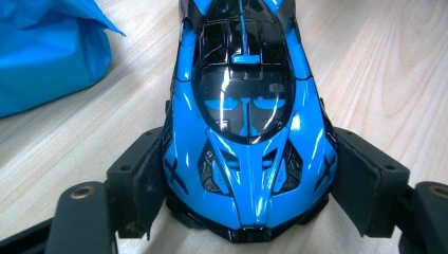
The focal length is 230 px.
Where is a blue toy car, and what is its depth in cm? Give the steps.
Pixel: (249, 140)
Endpoints: (166, 121), (329, 121)
Apparent size = 329 − 166 = 163 px
Actual size ≈ 5.9 cm
Depth = focal length × actual size / apparent size = 230 × 5.9 / 163 = 8.3 cm
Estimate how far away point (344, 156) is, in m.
0.08
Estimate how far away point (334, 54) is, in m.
0.14
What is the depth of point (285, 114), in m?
0.08
